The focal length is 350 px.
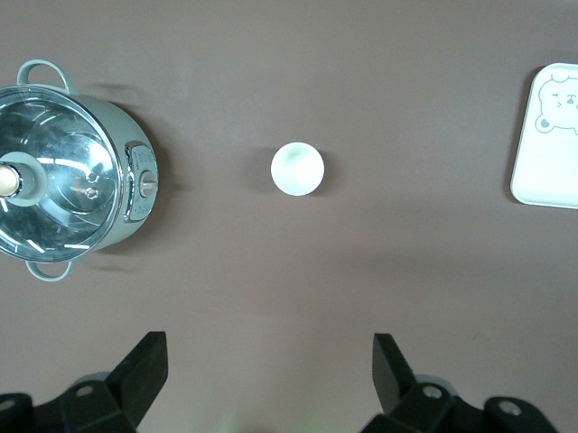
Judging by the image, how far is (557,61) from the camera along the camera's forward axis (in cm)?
54.6

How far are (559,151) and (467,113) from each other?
16.2 centimetres

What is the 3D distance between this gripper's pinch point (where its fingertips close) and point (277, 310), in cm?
48.3

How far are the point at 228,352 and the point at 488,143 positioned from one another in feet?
1.919

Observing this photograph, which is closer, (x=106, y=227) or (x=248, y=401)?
(x=106, y=227)

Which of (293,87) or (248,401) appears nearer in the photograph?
(293,87)

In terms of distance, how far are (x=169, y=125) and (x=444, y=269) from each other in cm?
53.4

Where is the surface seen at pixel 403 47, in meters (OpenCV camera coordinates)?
(0.176, -0.274, 0.550)

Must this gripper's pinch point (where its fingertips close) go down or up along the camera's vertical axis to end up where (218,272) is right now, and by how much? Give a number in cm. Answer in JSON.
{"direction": "down", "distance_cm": 3.2}

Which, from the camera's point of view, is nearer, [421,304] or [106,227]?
[106,227]

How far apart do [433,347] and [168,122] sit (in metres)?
0.615

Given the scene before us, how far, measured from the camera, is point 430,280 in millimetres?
615

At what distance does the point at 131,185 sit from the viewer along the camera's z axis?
1.602 feet

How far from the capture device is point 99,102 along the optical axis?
1.686ft

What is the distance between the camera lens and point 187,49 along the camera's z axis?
0.564m

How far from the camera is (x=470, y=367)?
0.641m

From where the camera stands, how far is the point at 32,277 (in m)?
0.644

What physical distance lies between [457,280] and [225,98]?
507 mm

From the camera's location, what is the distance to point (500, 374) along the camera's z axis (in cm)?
64.1

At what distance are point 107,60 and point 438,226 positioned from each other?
62.1 cm

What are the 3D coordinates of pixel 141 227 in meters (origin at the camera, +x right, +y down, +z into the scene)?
(-0.267, 0.013, 0.620)

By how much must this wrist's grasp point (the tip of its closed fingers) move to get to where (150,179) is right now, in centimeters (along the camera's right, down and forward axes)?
(-20.2, -12.3, 36.0)

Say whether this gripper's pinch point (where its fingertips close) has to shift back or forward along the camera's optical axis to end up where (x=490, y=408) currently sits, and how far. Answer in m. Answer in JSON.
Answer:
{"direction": "back", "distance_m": 0.066}

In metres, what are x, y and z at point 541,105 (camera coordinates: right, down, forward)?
(0.399, -0.183, 0.554)

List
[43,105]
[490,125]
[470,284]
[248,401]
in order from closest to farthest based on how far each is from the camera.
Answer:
[43,105] → [490,125] → [470,284] → [248,401]

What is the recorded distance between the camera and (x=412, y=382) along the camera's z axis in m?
0.115

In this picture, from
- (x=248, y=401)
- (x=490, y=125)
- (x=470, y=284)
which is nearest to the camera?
(x=490, y=125)
